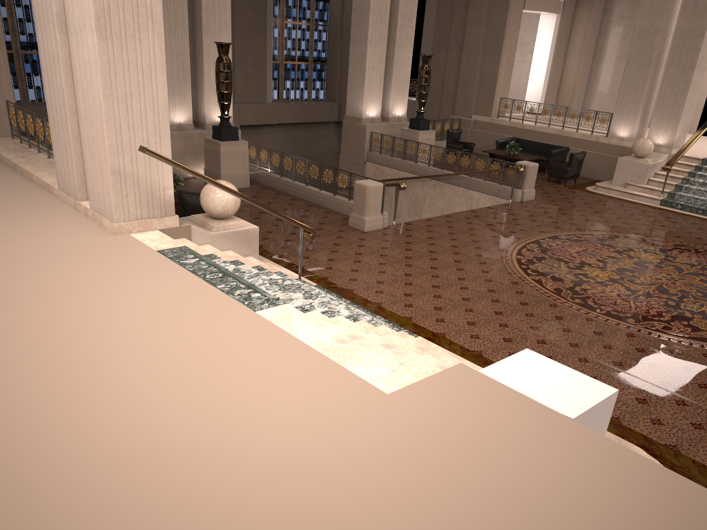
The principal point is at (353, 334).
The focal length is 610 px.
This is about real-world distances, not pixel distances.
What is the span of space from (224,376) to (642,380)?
462cm

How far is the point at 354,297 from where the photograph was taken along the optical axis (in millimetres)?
7985

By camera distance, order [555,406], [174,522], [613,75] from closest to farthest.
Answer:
[174,522] < [555,406] < [613,75]

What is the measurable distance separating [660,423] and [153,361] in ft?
15.0

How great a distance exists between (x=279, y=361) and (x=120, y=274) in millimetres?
2172

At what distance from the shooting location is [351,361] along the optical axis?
4.37 meters

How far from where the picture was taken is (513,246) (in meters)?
10.6

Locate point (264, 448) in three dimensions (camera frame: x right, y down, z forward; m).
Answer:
(-0.50, 0.63, 3.39)

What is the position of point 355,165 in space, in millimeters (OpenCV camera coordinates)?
(68, -4736, 17057)

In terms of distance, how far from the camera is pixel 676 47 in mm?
14685

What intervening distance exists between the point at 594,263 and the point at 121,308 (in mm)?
7795

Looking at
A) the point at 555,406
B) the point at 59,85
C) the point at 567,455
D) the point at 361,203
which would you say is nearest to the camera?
the point at 567,455

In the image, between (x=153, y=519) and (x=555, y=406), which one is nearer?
(x=153, y=519)

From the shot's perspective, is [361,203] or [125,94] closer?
[125,94]

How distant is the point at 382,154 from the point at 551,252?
7457mm

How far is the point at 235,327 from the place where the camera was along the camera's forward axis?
4735 mm

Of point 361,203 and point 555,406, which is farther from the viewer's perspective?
point 361,203

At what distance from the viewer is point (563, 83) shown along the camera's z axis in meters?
22.0

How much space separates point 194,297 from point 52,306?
110 cm

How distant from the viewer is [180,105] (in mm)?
13089

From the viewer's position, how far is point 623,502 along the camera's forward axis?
3.19m

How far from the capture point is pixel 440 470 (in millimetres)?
3323

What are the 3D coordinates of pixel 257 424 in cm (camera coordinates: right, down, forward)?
(-56, 53, 359)
